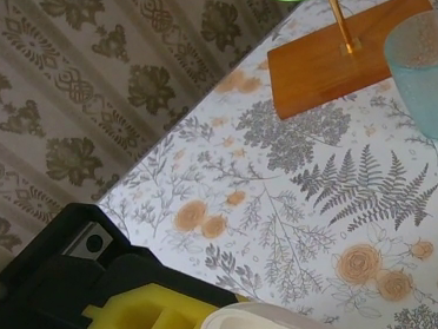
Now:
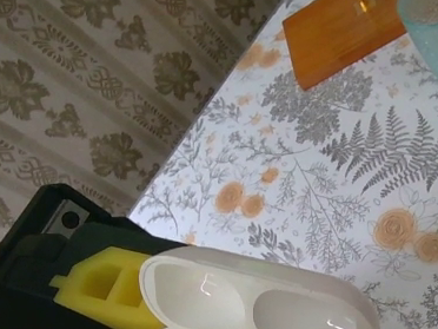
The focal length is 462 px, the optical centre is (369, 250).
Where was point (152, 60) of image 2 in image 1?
[128, 71]
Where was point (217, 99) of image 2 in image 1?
[190, 118]
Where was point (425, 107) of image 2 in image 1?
[400, 149]
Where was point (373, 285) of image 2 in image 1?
[331, 319]
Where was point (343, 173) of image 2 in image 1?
[311, 204]
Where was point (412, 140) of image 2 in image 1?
[384, 179]
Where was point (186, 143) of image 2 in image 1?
[152, 156]
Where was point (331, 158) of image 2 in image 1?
[301, 188]
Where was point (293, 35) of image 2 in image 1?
[277, 66]
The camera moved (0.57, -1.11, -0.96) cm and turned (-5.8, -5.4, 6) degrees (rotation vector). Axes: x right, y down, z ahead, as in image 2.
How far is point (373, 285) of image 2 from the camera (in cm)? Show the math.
Same point in image 1: (331, 319)
Lens distortion: small
Without the rotation = (331, 319) rotated by (5.8, 5.4, -6) degrees = (380, 273)
Disparity in y = 273 − 285 = -12 px
Pixels from centre = 273 − 250 = 23 px
Depth = (focal length × move down − pixels from centre × move ahead) / disparity = (462 × (-1.11) − 23 × (-0.96)) / (-12) = (-512.82 − (-22.08)) / (-12) = -490.74 / (-12) = 40.9 cm
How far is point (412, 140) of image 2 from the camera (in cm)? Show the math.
Same point in image 1: (384, 179)
Lens distortion: small
Without the rotation = (384, 179) rotated by (5.8, 5.4, -6) degrees = (418, 126)
Disparity in y = 126 − 140 = -14 px
Pixels from centre = 126 − 250 = -124 px
Depth = (focal length × move down − pixels from centre × move ahead) / disparity = (462 × (-1.11) − (-124) × (-0.96)) / (-14) = (-512.82 − 119.04) / (-14) = -631.86 / (-14) = 45.1 cm
